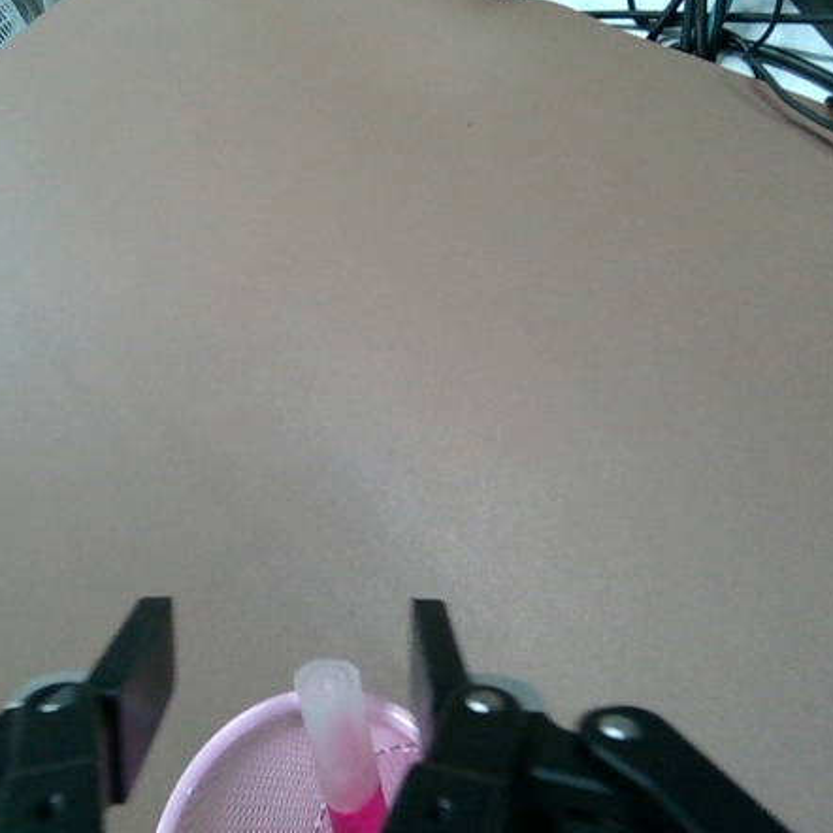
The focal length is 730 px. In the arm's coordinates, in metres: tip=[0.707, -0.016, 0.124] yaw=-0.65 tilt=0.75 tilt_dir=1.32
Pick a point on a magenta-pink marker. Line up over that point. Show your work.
Magenta-pink marker: at (325, 683)
Spot straight below the gripper: (305, 673)
Error right in the image ≈ 0.005 m
Error up in the image ≈ -0.003 m
Image right, in the arm's axes = (cos(yaw), sin(yaw)) = (cos(-0.65), sin(-0.65)) = (0.796, -0.605)
Image up, in the arm's axes = (-sin(yaw), cos(yaw)) = (0.605, 0.796)
Move = error right × image right + error up × image up = 0.005 × (0.796, -0.605) + (-0.003) × (0.605, 0.796) = (0.002, -0.005) m
Target = tip + move = (0.707, -0.016) + (0.002, -0.005) = (0.709, -0.021) m
Length of the move = √(0.002² + (-0.005)²) = 0.005 m
Lined up already (within 0.02 m)? 0.005 < 0.02, so yes
